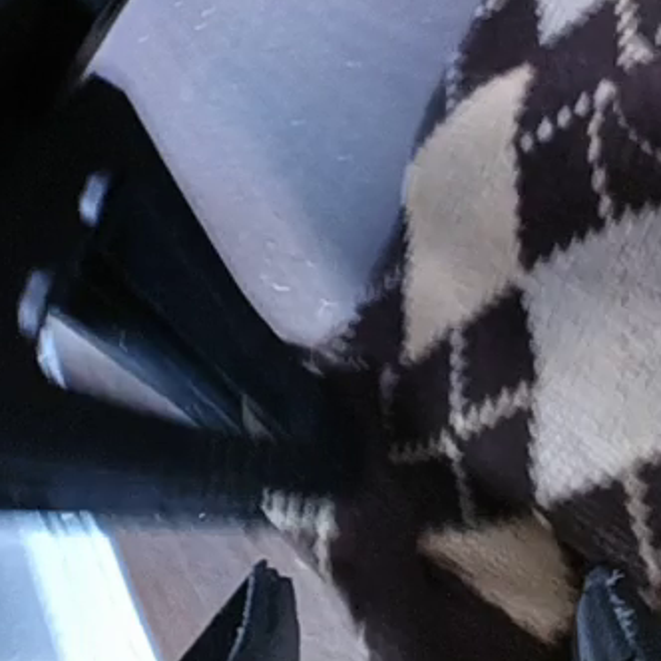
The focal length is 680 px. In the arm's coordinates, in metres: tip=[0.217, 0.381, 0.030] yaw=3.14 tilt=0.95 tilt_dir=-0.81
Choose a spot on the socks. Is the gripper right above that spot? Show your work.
Socks: at (634, 303)
Where the gripper would land: (502, 577)
Error right in the image ≈ 0.027 m
Error up in the image ≈ 0.044 m
Image right, in the arm's axes = (cos(yaw), sin(yaw)) = (cos(3.14), sin(3.14)) = (-1.000, 0.002)
Image up, in the arm's axes = (-sin(yaw), cos(yaw)) = (-0.002, -1.000)
Move = error right × image right + error up × image up = 0.027 × (-1.000, 0.002) + 0.044 × (-0.002, -1.000) = (-0.027, -0.044) m
Target = tip + move = (0.217, 0.381) + (-0.027, -0.044) = (0.190, 0.337) m
Distance to move = √((-0.027)² + (-0.044)²) = 0.052 m
Lined up (within 0.02 m)? 0.052 ≥ 0.02, so no
